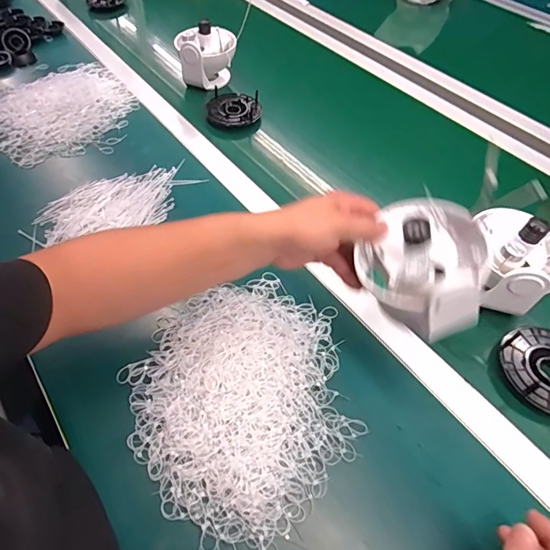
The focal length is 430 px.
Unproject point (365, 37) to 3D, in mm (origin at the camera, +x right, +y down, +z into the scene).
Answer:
(212, -562, 986)

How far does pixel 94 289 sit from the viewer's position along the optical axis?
380 millimetres

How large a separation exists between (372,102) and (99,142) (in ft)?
1.829

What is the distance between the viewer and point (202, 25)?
0.741m

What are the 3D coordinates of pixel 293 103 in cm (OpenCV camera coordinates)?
(3.7, -35.8, 86.6)

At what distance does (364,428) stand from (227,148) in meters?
0.528

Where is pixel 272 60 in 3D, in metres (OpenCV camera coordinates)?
(-0.007, -0.427, 0.815)

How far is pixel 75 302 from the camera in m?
0.375

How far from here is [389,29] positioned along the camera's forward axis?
1.129 meters

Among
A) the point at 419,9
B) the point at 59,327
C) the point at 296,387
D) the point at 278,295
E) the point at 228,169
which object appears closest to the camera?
the point at 59,327

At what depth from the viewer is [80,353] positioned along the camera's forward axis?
19.12 inches

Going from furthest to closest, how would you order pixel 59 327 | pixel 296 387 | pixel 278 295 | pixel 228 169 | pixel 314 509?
pixel 228 169 > pixel 278 295 > pixel 296 387 > pixel 314 509 > pixel 59 327

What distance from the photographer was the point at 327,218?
1.335ft

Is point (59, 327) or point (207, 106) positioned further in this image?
point (207, 106)

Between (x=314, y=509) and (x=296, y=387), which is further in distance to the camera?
(x=296, y=387)

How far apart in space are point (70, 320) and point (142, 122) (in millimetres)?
472

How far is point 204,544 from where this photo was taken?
394mm

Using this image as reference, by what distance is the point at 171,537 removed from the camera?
0.396m

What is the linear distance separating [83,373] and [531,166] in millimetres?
776

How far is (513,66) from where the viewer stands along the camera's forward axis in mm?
1085

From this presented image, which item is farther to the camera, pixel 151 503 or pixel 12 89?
pixel 12 89

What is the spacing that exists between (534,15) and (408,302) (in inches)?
40.11

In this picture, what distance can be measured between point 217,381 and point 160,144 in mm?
429
